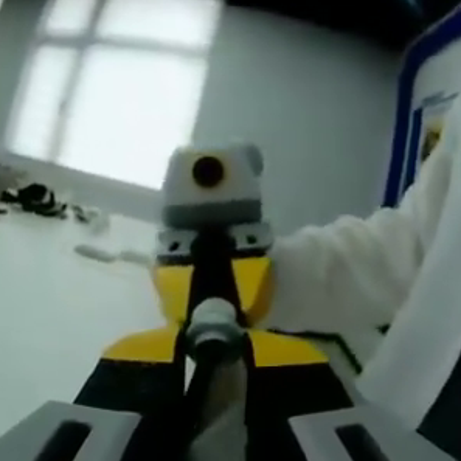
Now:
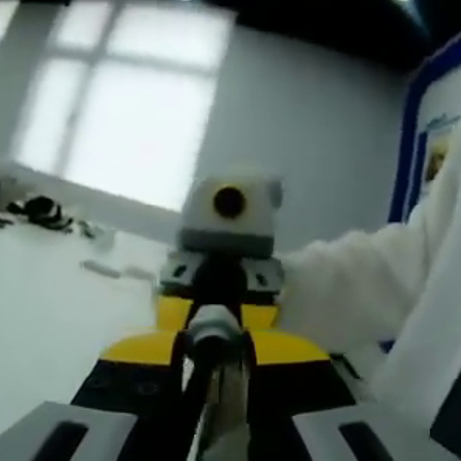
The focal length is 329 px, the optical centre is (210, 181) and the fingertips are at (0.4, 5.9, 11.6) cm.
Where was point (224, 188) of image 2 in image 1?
[202, 158]
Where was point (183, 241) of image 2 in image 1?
[170, 217]
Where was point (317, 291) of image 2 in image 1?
[311, 274]
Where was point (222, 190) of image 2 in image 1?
[200, 160]
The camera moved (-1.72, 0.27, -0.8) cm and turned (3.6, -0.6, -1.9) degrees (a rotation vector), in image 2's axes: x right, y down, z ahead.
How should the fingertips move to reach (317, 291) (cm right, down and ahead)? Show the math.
Same point in image 1: (311, 274)
Lens distortion: too large to triangulate
Depth ≈ 34.7 cm
Right of the camera ≈ 12.2 cm
Down from the camera ≈ 12.5 cm
From the fingertips = (right, down, depth) - fingertips = (12.2, 12.5, 34.7) - (0.4, 5.9, 11.6) = (11.8, 6.6, 23.1) cm
Between the fingers? no
